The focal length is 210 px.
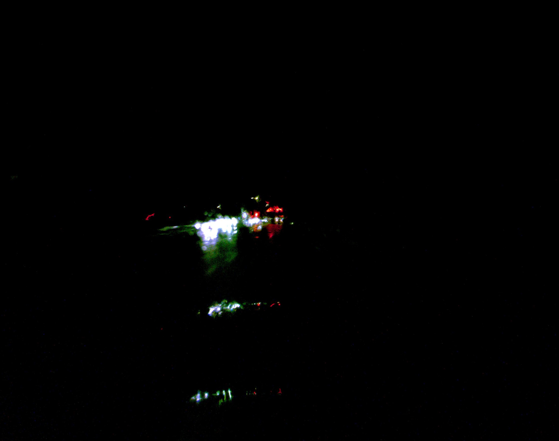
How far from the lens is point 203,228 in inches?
1456

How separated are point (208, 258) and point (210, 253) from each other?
1342mm

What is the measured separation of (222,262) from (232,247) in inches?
154

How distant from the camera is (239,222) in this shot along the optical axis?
55795mm

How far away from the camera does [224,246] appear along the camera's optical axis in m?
12.0

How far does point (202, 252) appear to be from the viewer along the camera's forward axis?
393 inches

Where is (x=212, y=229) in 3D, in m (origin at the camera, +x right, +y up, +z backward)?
(-12.73, -1.80, -37.41)

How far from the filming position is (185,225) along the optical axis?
1698 inches

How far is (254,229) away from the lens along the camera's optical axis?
185 ft

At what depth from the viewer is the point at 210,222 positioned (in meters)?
37.4

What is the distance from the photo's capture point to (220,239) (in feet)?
51.5

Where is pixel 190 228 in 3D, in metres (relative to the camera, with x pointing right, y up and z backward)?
(-16.33, -1.62, -36.91)

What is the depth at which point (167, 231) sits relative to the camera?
29.0m

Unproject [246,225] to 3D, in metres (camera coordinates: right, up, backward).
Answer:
(-9.88, -1.75, -56.04)
